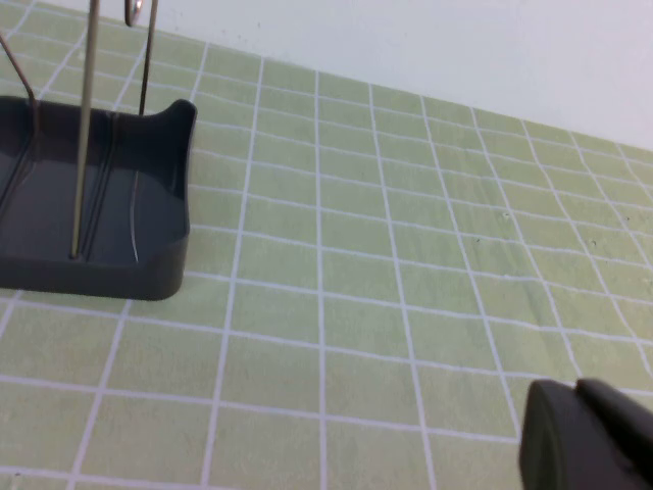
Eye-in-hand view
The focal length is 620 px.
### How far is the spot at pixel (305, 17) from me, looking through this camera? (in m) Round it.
0.57 m.

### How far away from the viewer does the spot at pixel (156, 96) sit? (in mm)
486 mm.

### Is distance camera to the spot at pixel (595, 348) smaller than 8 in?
No.

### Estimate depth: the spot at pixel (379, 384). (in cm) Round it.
33 cm.

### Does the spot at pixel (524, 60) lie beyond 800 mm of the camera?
No.

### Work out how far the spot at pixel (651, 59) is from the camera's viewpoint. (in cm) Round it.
60 cm.

